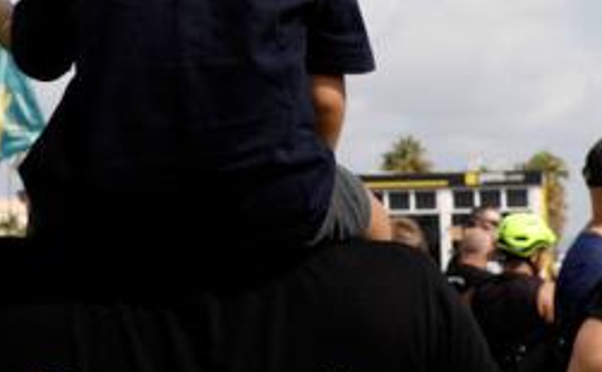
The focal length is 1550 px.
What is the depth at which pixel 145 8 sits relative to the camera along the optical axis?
1.65m

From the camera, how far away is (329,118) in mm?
1806

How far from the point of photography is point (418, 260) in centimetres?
176

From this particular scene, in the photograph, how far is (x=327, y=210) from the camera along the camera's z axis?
1.73 meters

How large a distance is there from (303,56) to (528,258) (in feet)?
20.7

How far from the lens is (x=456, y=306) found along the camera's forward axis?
1.75 m

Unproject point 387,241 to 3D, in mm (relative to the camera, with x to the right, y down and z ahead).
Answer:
(100, 64, 1818)

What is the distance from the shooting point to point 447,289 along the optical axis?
1.75 m

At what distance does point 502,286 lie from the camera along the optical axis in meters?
7.67

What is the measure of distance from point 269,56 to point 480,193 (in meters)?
49.6

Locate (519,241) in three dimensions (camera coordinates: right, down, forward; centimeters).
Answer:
(110, 28, 792)

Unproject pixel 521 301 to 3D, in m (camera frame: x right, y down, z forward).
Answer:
(1.05, 0.55, 7.50)

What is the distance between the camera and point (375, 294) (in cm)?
171

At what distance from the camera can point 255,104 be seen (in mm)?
1657
